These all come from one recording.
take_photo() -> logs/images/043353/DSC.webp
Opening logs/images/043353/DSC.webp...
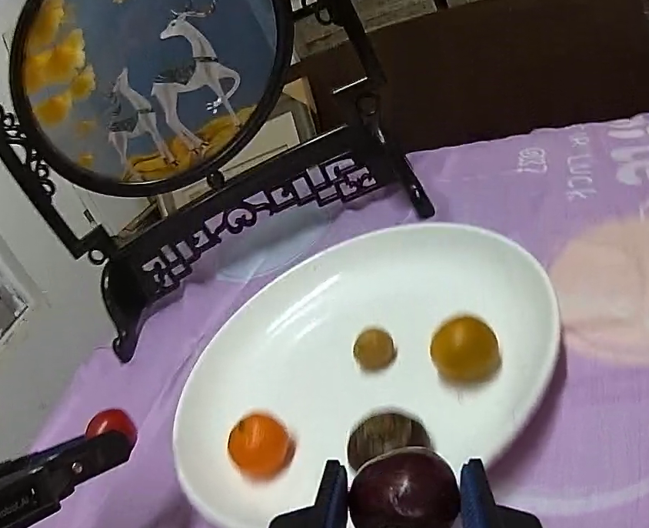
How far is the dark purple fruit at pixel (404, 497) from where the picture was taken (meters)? 0.099
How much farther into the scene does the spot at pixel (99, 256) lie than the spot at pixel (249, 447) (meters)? 0.293
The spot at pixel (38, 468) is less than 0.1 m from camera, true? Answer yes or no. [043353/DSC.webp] no
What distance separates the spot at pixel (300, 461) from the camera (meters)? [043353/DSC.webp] 0.260
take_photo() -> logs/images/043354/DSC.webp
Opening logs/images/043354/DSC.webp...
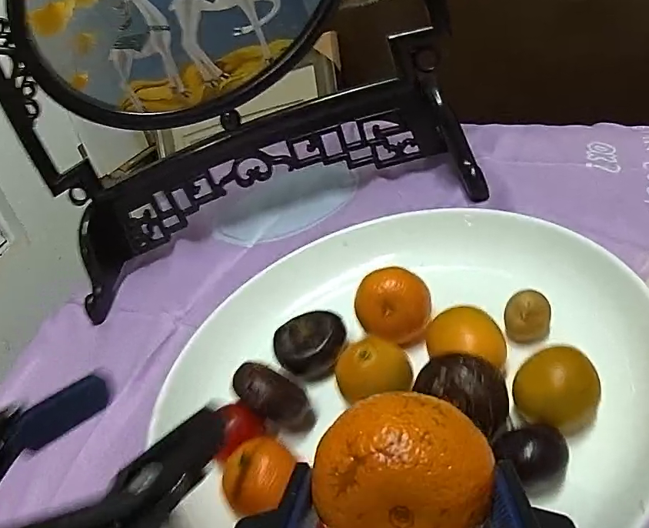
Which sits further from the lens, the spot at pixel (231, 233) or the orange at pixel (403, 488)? spot at pixel (231, 233)
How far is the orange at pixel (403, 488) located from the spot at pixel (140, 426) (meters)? 0.239
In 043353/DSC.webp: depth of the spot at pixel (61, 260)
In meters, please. 1.294
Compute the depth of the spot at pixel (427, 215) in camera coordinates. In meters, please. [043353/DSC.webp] 0.452
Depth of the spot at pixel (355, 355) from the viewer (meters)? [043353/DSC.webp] 0.293
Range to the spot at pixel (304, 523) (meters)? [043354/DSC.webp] 0.095
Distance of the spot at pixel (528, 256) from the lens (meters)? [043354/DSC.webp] 0.252
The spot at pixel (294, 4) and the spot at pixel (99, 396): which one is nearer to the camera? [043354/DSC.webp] spot at pixel (99, 396)
